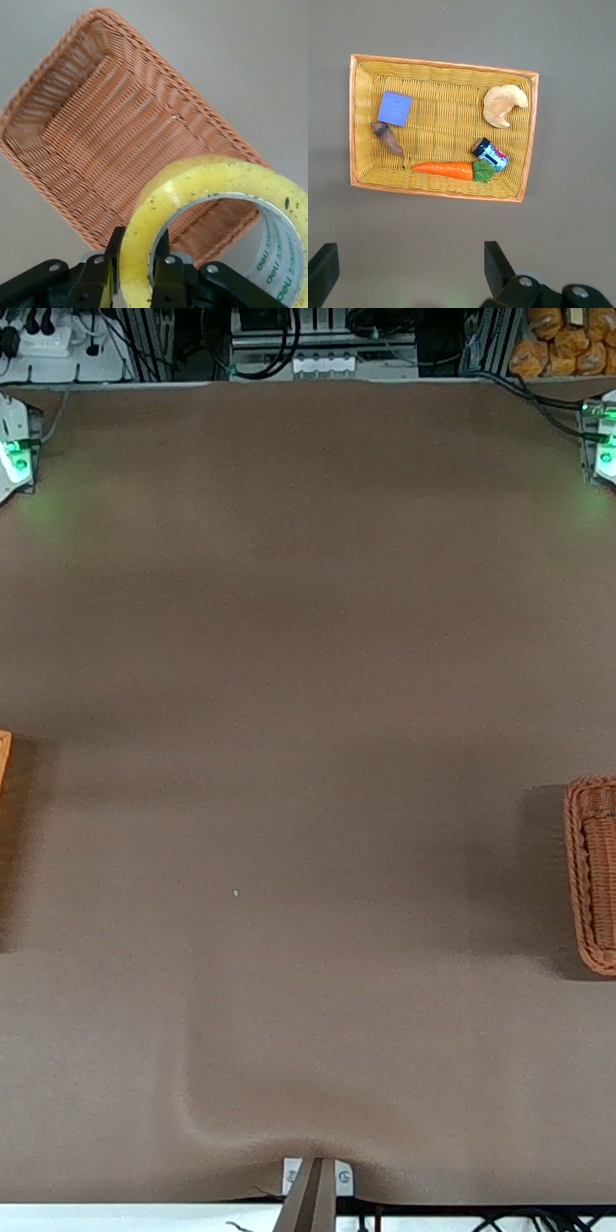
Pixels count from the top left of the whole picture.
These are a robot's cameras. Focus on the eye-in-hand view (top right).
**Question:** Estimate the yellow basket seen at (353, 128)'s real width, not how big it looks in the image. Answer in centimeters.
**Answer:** 39.5 cm

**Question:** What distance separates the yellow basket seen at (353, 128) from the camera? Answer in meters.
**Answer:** 0.528 m

